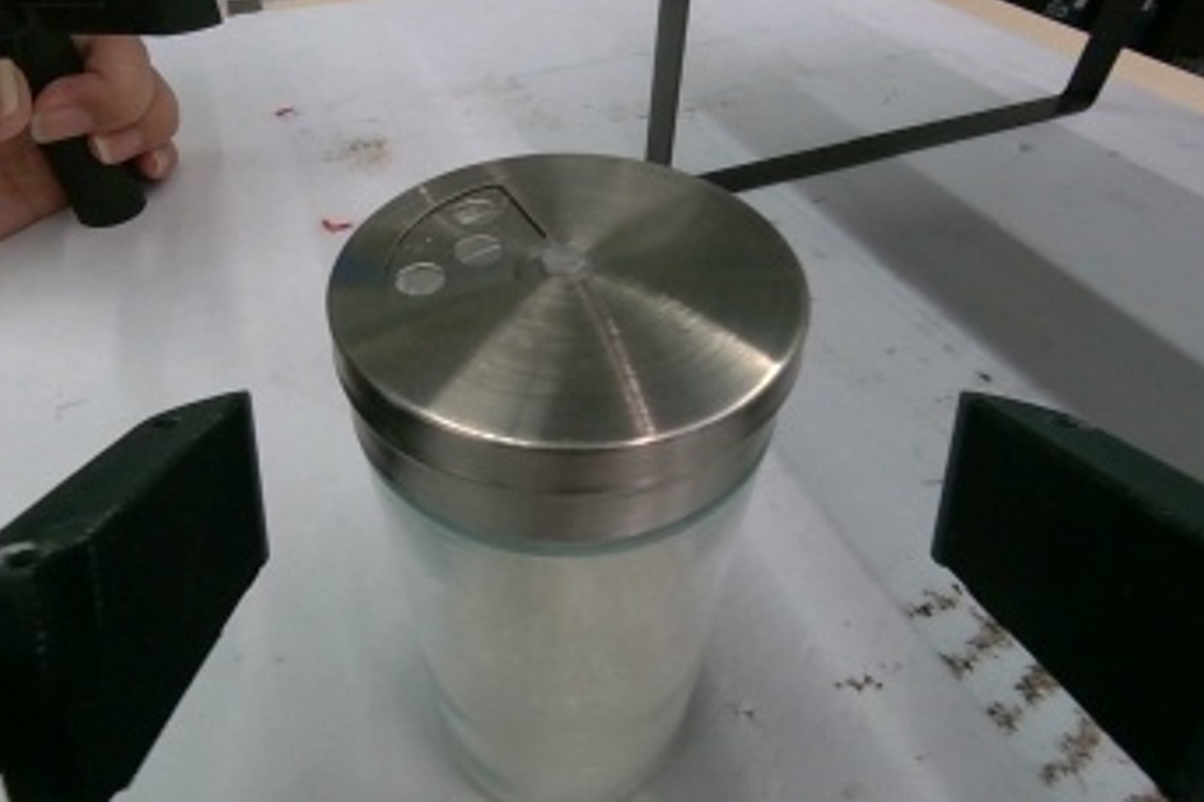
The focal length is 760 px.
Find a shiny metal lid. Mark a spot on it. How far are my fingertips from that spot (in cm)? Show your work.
Where the fingertips would meet: at (591, 424), depth ≈ 11.2 cm
Shiny metal lid: at (572, 302), depth ≈ 7.4 cm
Ahead = object depth − fingertip depth = 7.4 − 11.2 = -3.8 cm
Right of the fingertips ≈ -0.5 cm
Down from the fingertips ≈ -1.4 cm
Straight-line distance = √(ahead² + right² + down²) = √((-3.8)² + (-0.5)² + (-1.4)²) = 4.1 cm
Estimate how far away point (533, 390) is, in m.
0.07
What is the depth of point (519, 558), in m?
0.07
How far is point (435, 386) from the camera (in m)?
0.07
